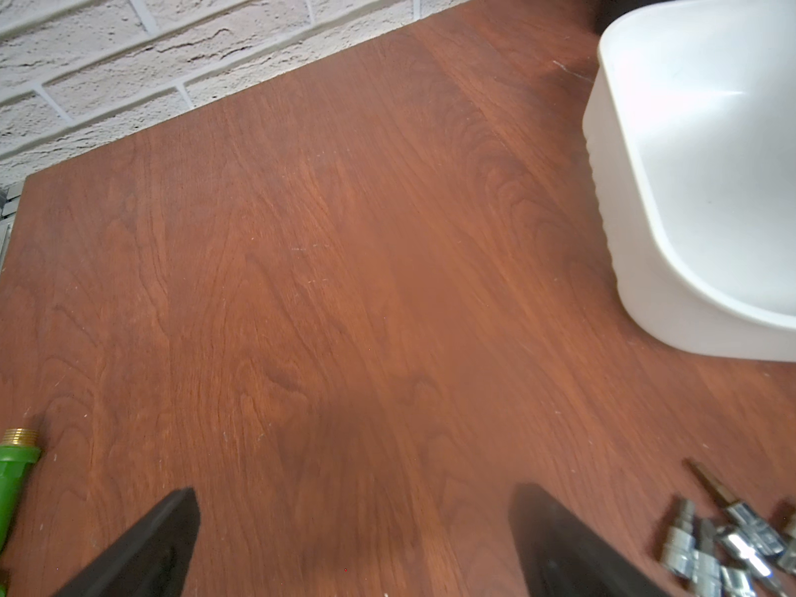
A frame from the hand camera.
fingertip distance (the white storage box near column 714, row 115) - 0.39 m.
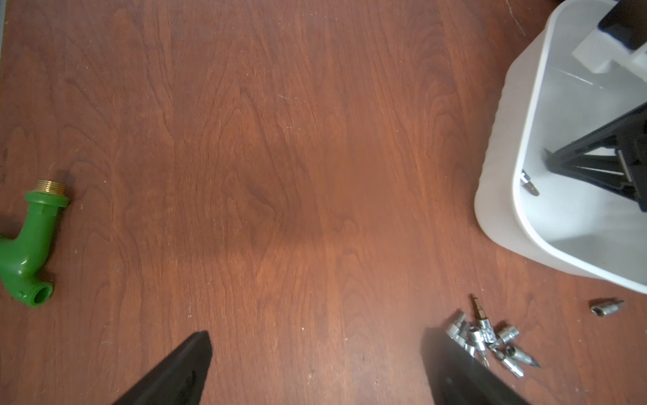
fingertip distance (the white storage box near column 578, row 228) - 0.33 m.
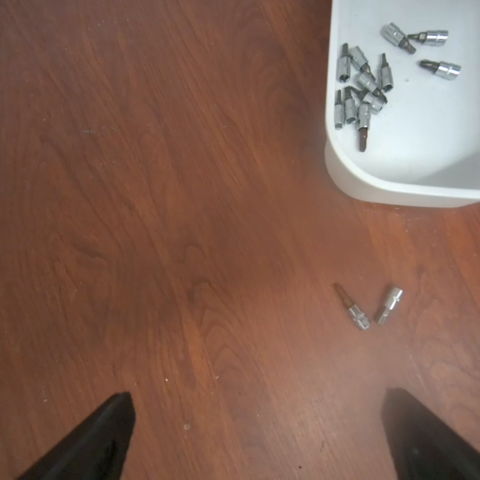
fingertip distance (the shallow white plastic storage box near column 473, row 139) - 0.28 m.
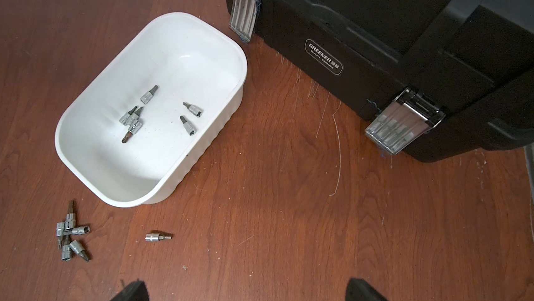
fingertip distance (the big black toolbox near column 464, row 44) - 0.23 m.
